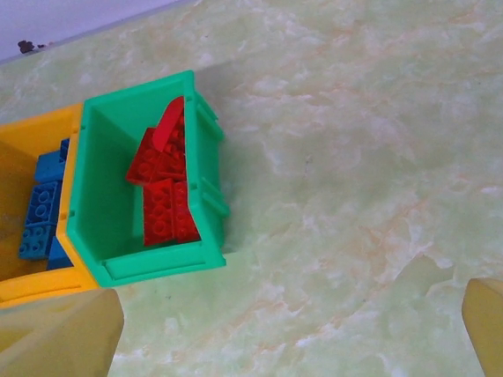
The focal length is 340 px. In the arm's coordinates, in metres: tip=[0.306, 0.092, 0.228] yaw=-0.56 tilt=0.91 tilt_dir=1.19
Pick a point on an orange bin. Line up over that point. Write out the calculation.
Orange bin: at (28, 138)
Going straight down, the gripper lands at: (353, 321)
Offset right in the image ≈ -0.323 m
Offset up in the image ≈ 0.188 m
Image right, in the arm's axes = (cos(yaw), sin(yaw)) = (cos(-0.56), sin(-0.56)) = (0.847, -0.531)
Image up, in the arm's axes = (-sin(yaw), cos(yaw)) = (0.531, 0.847)
Move = offset right · image right + offset up · image up = -0.323 · (0.847, -0.531) + 0.188 · (0.531, 0.847) = (-0.174, 0.331) m
Goal = tip + move = (0.306, 0.092) + (-0.174, 0.331) = (0.132, 0.423) m
Length of the move = √((-0.174)² + 0.331²) = 0.374 m
Lined up already (within 0.02 m)? 0.374 ≥ 0.02, so no
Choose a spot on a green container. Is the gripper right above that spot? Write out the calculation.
Green container: at (104, 229)
Going straight down, the gripper lands at: (353, 321)
Offset right in the image ≈ -0.217 m
Offset up in the image ≈ 0.082 m
Image right, in the arm's axes = (cos(yaw), sin(yaw)) = (cos(-0.56), sin(-0.56)) = (0.847, -0.531)
Image up, in the arm's axes = (-sin(yaw), cos(yaw)) = (0.531, 0.847)
Move = offset right · image right + offset up · image up = -0.217 · (0.847, -0.531) + 0.082 · (0.531, 0.847) = (-0.140, 0.185) m
Goal = tip + move = (0.306, 0.092) + (-0.140, 0.185) = (0.166, 0.277) m
Length of the move = √((-0.140)² + 0.185²) = 0.232 m
Lined up (within 0.02 m)? 0.232 ≥ 0.02, so no
